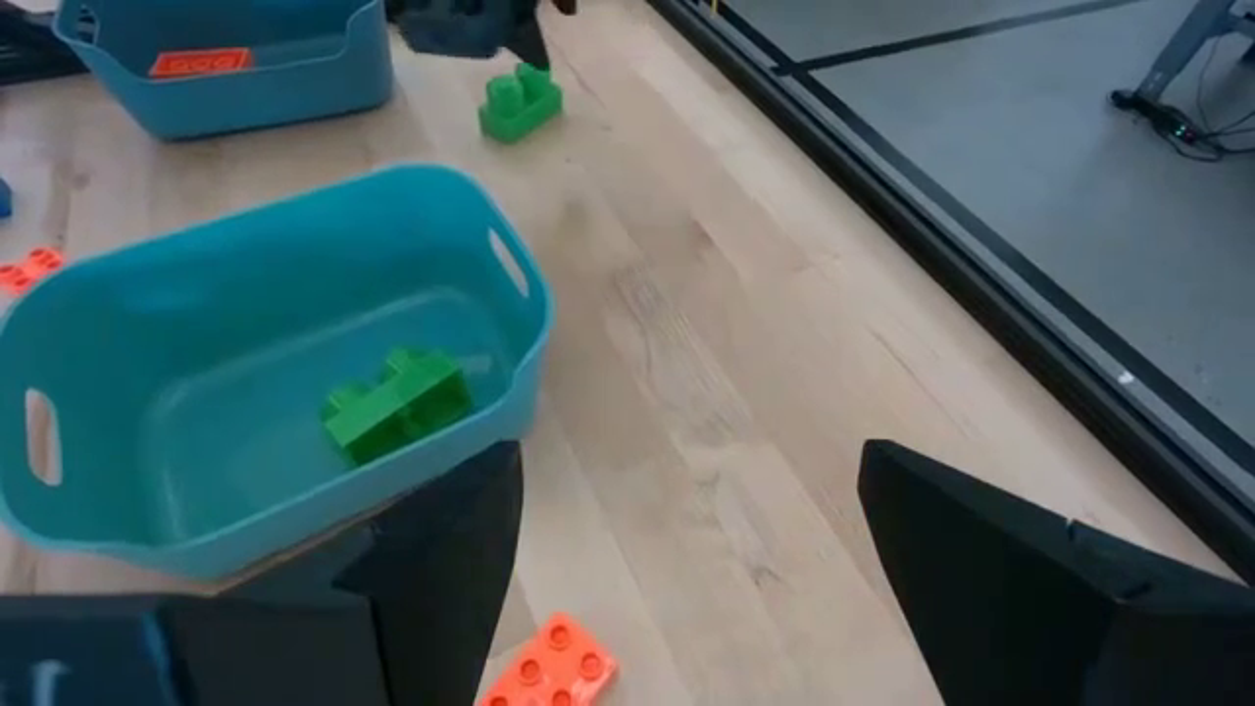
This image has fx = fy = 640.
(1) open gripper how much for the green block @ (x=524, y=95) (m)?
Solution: 0.044 m
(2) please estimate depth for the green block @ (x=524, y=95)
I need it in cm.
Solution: 46.7 cm
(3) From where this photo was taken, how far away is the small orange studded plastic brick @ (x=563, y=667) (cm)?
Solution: 23.7 cm
